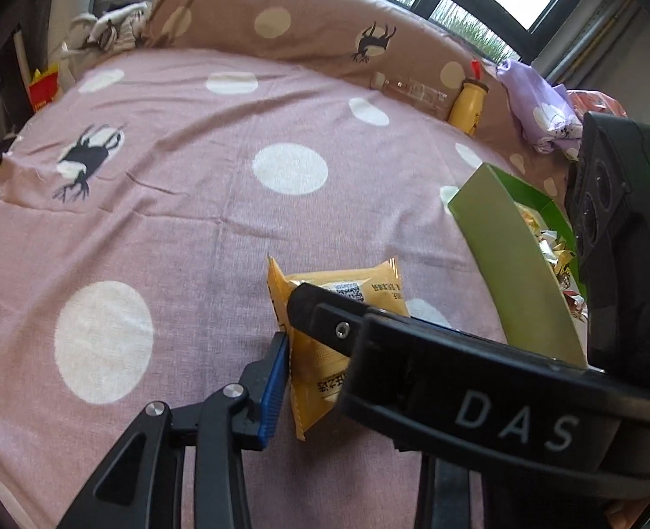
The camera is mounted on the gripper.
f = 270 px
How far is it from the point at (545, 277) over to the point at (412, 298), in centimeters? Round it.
12

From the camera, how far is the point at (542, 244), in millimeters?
230

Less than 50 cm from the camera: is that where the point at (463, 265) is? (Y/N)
Y

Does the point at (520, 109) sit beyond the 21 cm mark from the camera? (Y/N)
Y

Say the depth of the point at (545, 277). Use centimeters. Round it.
16

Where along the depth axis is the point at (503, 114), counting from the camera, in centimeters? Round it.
48

